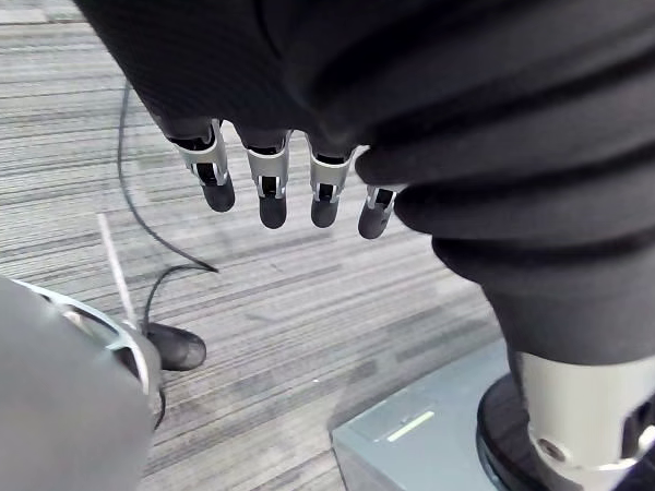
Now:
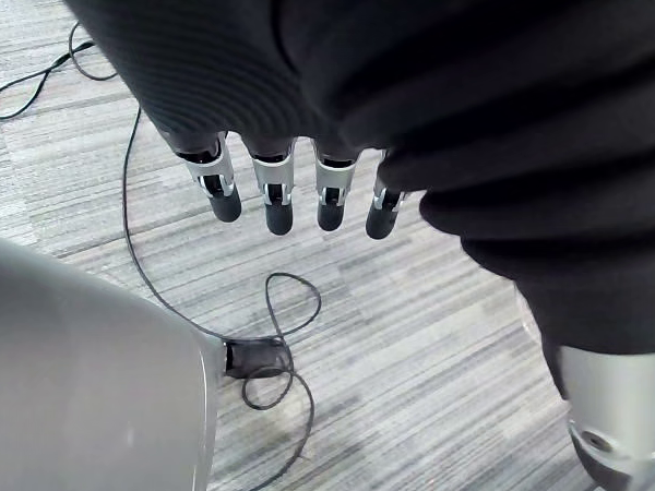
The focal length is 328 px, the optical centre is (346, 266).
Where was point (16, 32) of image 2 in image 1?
out of view
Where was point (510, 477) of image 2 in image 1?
[437, 320]
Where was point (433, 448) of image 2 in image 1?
[384, 285]
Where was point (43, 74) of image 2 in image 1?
out of view
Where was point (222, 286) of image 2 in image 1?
hidden
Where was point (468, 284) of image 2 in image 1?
hidden
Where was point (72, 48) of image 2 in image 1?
out of view
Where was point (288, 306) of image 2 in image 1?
hidden
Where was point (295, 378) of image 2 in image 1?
hidden
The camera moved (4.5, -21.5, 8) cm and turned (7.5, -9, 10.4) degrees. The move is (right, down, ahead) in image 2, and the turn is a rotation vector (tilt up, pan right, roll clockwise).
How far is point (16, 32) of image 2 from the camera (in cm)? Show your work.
In image 1: out of view, so can't triangulate
Depth by eye ≈ 62.8 cm
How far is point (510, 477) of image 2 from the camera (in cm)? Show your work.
In image 1: (437, 320)
Lens distortion: small
Without the rotation = (437, 320) rotated by (-7.5, 9, -10.4) degrees = (512, 346)
Parallax in y = 346 - 477 = -131 px
Pixels from centre = 346 - 266 = 80 px
Depth = (focal length × move down - pixels from centre × move ahead) / parallax = (328 × (-21.5) - 80 × 8) / (-131) = (-7052 - 640) / (-131) = -7692 / (-131) = 58.7 cm
